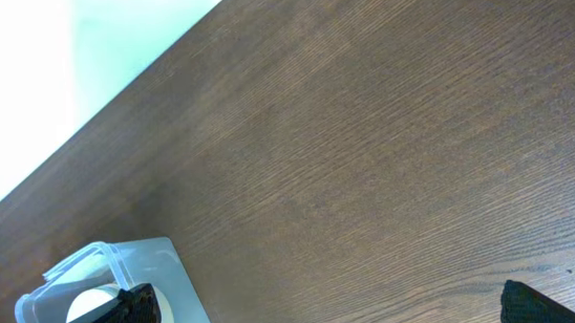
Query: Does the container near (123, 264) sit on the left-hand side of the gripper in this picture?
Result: Yes.
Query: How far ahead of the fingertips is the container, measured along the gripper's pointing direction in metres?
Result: Close to 0.22 m.
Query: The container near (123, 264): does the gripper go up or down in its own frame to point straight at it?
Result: It's down in the gripper's frame.
